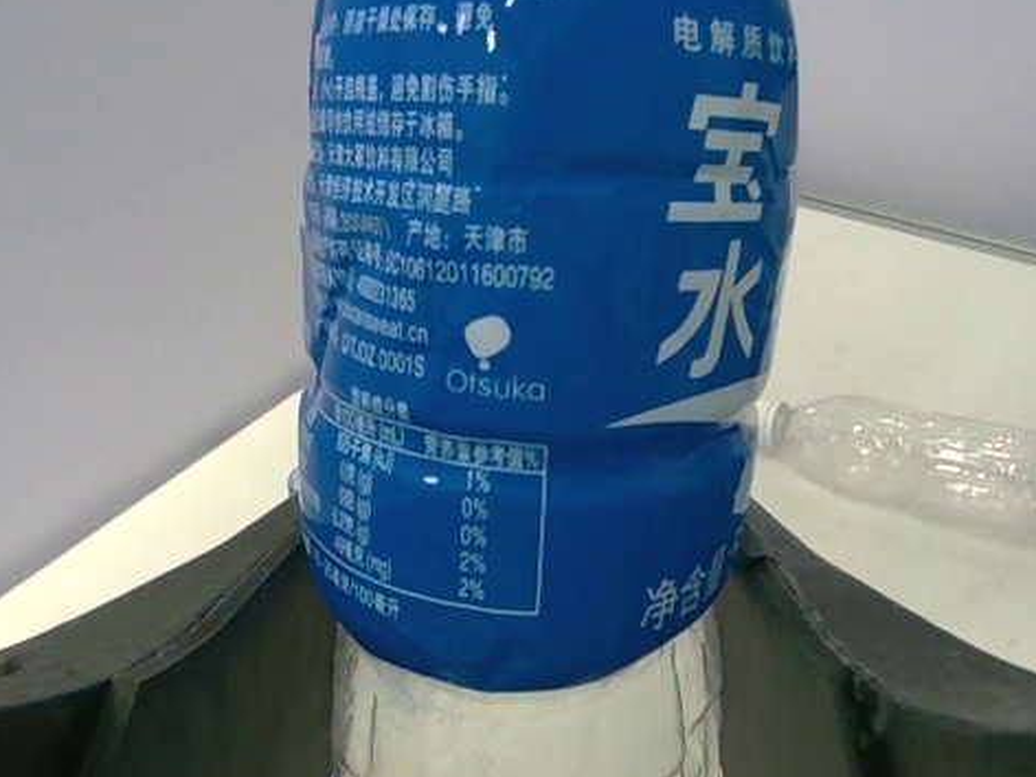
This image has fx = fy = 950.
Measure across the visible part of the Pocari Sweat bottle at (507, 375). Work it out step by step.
Physical size ≈ 4.6 cm
Edges: (314, 372), (762, 379)
Size in pixels = sqrt((762 - 314)^2 + (379 - 372)^2) = 448 px
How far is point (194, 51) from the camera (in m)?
0.701
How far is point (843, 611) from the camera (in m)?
0.092
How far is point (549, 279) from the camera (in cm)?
8.2
